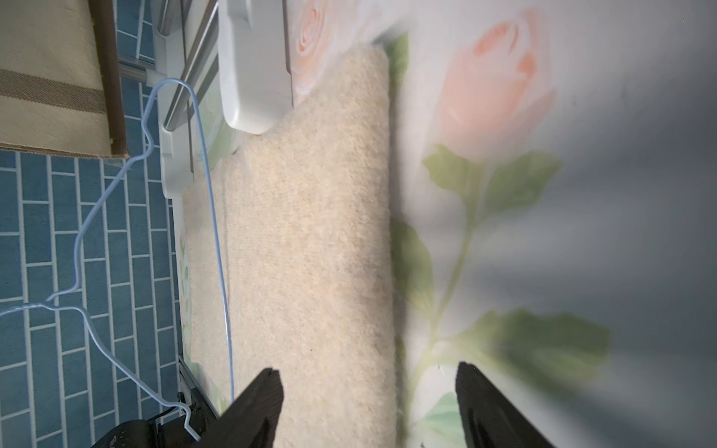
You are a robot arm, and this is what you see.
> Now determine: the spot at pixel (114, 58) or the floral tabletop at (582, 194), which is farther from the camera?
That would be the spot at pixel (114, 58).
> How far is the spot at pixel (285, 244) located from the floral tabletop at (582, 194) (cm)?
~16.4 centimeters
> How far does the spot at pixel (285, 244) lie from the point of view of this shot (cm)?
Approximately 18.3 centimeters.
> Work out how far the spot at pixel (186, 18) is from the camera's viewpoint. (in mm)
It's roughly 430 millimeters from the lens.
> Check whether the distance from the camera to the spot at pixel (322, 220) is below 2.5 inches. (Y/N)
N
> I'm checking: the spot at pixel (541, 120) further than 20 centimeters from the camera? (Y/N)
N
